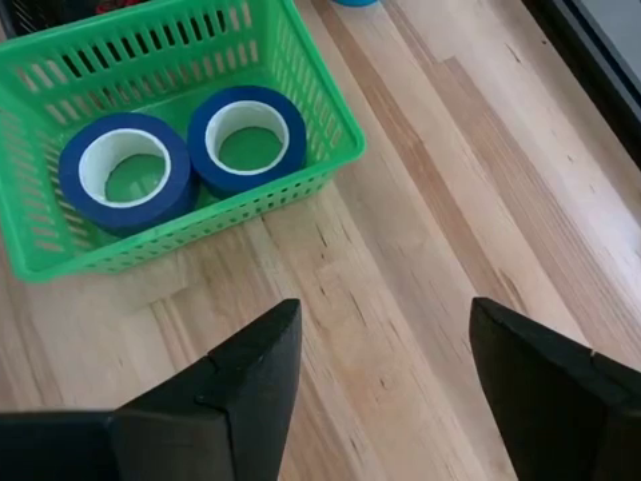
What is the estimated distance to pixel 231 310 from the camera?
0.229 m

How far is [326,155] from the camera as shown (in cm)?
22.9

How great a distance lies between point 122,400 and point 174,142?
130 millimetres

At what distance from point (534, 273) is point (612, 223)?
0.063 metres

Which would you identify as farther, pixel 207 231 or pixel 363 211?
pixel 363 211

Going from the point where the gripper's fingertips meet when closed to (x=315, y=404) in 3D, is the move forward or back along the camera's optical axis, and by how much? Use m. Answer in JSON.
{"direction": "forward", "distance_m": 0.109}

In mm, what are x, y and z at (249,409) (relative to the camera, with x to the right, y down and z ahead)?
(-11, 26, 68)

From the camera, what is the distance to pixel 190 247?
0.237 m

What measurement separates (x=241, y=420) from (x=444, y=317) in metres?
0.187

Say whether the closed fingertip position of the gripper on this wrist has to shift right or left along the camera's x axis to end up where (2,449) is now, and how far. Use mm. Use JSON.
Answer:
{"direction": "left", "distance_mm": 45}

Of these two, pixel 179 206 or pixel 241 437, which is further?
pixel 179 206

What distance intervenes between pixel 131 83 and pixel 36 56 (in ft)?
0.151

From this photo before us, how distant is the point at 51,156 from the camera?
23.3 cm

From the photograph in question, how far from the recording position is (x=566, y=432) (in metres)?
0.065

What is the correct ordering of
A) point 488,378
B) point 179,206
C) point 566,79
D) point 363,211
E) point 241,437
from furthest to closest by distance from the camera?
point 566,79
point 363,211
point 179,206
point 488,378
point 241,437

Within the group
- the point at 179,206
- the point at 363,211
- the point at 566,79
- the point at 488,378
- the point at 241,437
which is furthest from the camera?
the point at 566,79

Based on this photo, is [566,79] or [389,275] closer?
[389,275]

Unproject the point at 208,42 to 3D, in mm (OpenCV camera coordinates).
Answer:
(-60, -108, 239)

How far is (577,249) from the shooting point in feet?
0.806

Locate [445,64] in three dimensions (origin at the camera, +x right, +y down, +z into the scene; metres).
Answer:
(0.082, -0.115, 0.278)

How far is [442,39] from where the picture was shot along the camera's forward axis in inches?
11.16

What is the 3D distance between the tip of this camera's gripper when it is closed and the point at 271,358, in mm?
40

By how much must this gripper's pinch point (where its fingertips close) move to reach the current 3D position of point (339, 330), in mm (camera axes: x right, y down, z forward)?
(-7, 29, 120)

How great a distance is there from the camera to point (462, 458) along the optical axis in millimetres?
212

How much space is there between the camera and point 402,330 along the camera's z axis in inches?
9.02

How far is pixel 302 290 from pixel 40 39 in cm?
16.8

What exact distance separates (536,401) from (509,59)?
0.891 ft
